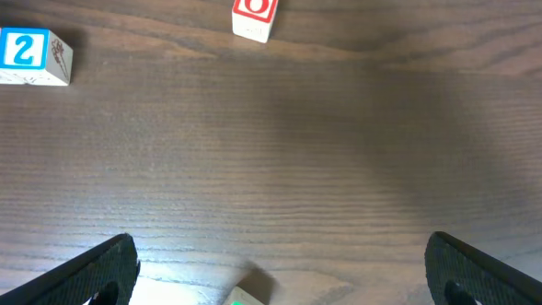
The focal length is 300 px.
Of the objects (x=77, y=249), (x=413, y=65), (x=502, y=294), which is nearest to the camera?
(x=502, y=294)

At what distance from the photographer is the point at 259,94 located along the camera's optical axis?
24.2cm

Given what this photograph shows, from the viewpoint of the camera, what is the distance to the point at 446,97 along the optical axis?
0.26m

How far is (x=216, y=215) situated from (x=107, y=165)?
0.09 meters

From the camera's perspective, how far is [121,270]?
0.09 m

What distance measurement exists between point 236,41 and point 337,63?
87 mm

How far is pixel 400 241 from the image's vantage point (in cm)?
23.7

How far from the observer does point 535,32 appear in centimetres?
27.6

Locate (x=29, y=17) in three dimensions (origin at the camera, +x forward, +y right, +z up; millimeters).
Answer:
(232, -187, 104)

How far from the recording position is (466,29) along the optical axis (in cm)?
26.9

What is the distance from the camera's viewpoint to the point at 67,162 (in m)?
0.22

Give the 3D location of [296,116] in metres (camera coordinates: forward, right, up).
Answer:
(0.243, 0.021, 0.029)

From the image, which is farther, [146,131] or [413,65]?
[413,65]

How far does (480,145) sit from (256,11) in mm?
220

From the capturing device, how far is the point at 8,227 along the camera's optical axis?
212 mm

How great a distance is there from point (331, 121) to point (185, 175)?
12.4 cm

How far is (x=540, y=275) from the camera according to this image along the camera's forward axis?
0.802 ft

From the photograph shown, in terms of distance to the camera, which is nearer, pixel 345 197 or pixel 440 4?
pixel 345 197

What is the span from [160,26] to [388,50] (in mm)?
194

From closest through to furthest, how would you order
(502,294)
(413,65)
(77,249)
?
(502,294)
(77,249)
(413,65)

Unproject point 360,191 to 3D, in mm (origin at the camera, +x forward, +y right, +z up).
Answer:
(239, 72, -31)

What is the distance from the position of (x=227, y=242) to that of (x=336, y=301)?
0.09 meters
